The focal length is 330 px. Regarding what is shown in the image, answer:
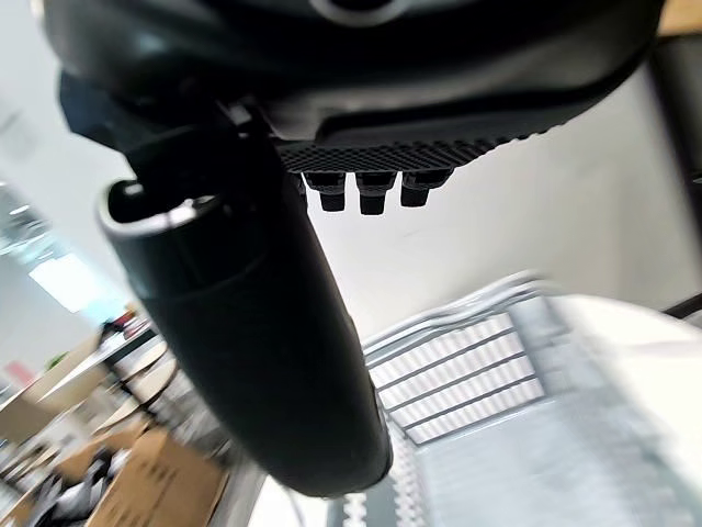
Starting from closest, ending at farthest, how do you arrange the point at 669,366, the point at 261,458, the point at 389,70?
the point at 389,70, the point at 261,458, the point at 669,366

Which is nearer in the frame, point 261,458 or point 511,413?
point 261,458

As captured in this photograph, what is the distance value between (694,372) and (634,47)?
1.715 feet

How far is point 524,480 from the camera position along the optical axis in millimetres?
400

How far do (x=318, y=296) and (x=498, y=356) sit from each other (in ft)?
1.42

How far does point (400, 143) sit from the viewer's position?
0.06m

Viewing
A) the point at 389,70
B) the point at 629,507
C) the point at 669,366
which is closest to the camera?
the point at 389,70

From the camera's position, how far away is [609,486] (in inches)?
13.84

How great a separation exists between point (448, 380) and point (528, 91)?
0.45 m

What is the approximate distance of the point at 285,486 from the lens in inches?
2.96

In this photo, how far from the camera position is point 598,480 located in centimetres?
36.2

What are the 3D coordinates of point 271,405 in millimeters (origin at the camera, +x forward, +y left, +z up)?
(63, 15, -25)

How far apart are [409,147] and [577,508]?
46.3 cm

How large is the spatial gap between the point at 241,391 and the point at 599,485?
46.5 cm

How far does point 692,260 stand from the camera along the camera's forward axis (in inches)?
32.15

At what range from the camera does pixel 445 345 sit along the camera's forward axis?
428 mm

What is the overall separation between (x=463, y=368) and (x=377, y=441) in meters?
0.40

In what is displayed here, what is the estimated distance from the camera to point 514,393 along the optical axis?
1.494ft

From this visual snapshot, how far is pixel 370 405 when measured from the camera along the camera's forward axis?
0.249 feet

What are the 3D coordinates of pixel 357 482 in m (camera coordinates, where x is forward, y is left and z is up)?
(0.079, -0.001, -0.050)

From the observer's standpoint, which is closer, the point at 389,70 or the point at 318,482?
the point at 389,70

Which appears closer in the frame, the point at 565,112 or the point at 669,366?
the point at 565,112

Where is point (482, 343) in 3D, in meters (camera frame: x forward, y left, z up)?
(0.426, -0.169, -0.089)
